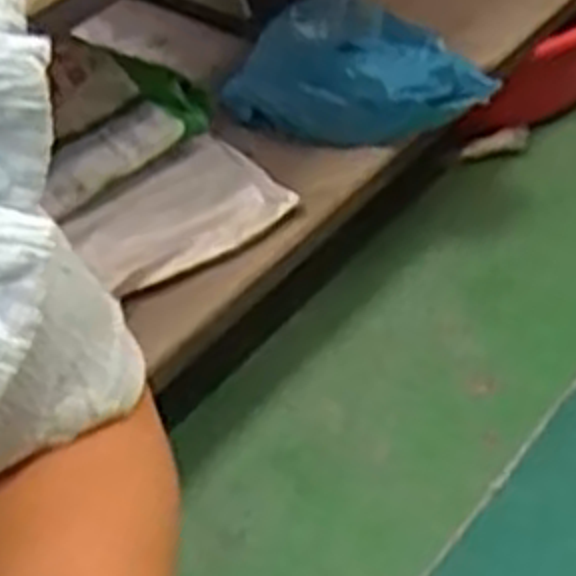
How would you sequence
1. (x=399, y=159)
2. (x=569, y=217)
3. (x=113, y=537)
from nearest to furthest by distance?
(x=113, y=537) < (x=399, y=159) < (x=569, y=217)

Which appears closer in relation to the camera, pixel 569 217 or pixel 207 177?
pixel 207 177

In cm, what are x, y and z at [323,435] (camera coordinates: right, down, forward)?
(3.8, 15.3, 133.0)

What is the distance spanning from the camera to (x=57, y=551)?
1.067 ft

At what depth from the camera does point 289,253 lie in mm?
1283

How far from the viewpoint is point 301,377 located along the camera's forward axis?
1409mm

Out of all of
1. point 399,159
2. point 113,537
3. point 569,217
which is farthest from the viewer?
point 569,217

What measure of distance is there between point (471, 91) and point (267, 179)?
0.764 feet

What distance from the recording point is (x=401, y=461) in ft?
4.172

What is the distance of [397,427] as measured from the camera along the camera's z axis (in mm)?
1310

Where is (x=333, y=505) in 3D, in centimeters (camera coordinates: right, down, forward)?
(4.5, 21.2, 124.8)

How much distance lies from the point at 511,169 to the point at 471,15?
199 mm

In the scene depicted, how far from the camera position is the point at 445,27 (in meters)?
1.557

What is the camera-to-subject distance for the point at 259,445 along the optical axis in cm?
133.3

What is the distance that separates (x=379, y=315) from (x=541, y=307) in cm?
18.8

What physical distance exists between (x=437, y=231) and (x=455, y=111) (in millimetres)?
259

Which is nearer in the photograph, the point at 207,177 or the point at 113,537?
the point at 113,537

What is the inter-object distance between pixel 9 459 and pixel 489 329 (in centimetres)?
111.3

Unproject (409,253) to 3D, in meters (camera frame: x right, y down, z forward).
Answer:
(0.148, -0.043, 1.526)

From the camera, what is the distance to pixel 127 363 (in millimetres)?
364

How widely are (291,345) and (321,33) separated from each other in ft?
1.169

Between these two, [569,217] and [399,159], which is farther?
[569,217]

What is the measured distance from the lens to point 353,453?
51.08 inches
